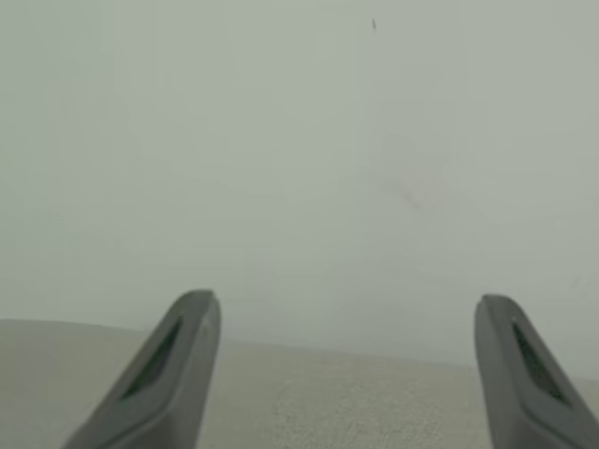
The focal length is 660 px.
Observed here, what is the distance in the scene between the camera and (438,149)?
61.1 cm

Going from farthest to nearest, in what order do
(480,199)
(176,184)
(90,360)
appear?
(176,184), (480,199), (90,360)

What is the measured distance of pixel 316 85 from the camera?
0.65 metres

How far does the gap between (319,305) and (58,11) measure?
0.44 m

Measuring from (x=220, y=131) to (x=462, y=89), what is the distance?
26.0cm

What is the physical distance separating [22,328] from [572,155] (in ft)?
1.74

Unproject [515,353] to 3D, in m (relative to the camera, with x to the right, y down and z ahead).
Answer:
(0.032, 0.019, 0.093)

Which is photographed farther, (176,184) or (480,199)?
(176,184)

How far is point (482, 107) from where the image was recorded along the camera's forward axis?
0.58m

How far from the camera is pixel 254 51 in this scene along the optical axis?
0.67 meters

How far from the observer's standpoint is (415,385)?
418 mm

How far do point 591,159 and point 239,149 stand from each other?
35.1cm

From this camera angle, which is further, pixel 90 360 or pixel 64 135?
pixel 64 135

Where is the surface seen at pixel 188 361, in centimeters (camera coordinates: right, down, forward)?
(-1.6, 2.0, 9.6)

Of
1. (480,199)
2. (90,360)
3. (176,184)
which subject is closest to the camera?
(90,360)

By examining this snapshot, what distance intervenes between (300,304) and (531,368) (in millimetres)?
629

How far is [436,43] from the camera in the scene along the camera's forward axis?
590mm

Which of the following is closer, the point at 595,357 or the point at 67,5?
the point at 595,357

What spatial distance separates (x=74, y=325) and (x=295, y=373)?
10.60 inches

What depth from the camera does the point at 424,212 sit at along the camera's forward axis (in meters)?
0.63

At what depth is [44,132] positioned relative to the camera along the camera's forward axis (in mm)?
818

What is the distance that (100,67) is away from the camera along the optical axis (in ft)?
2.48

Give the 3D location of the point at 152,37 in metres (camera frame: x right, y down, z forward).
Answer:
(-0.153, -0.196, 0.719)
